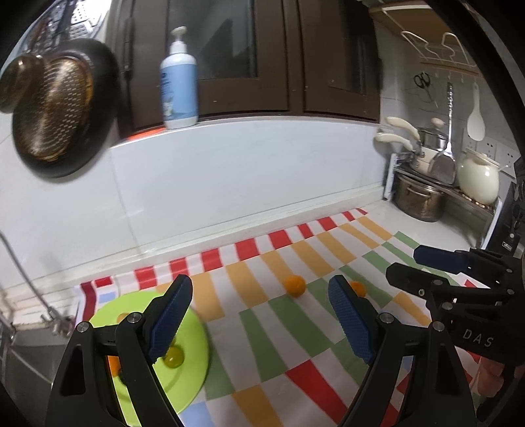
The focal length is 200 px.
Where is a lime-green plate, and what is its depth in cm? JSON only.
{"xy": [181, 383], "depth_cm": 16.7}
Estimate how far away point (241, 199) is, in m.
0.38
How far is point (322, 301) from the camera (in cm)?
28.5
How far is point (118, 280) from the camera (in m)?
0.30
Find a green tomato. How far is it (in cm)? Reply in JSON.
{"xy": [174, 358], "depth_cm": 18.5}
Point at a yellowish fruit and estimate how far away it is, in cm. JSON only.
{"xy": [294, 283], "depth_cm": 29.2}
